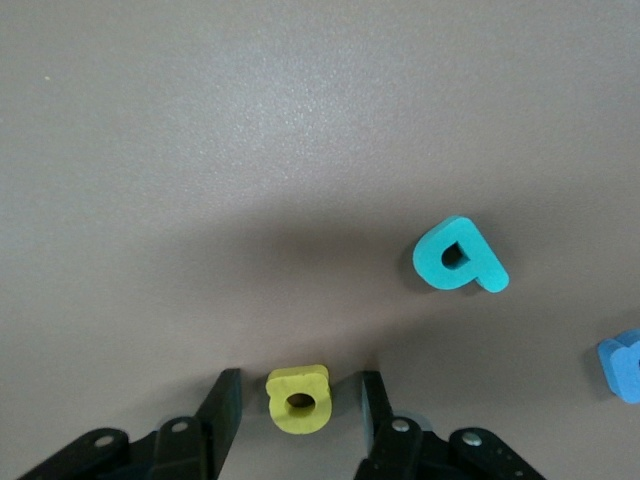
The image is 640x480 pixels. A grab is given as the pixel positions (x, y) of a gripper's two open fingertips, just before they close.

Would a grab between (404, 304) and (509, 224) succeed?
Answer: Yes

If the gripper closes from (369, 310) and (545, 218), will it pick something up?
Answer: Yes

